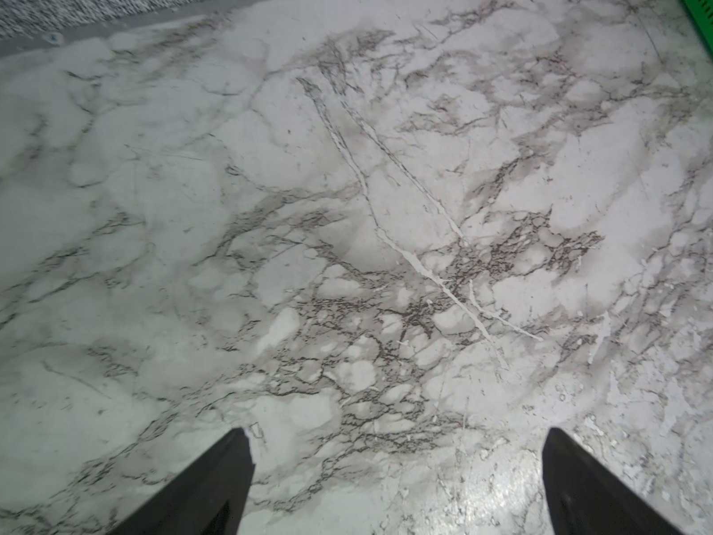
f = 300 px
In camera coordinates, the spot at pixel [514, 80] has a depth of 0.29 meters.
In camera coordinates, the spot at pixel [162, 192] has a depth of 0.26 meters.
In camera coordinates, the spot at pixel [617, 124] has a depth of 0.28 meters.
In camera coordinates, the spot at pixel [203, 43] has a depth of 0.29 meters.
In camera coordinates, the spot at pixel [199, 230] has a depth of 0.26 meters.
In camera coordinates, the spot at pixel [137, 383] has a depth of 0.24 meters.
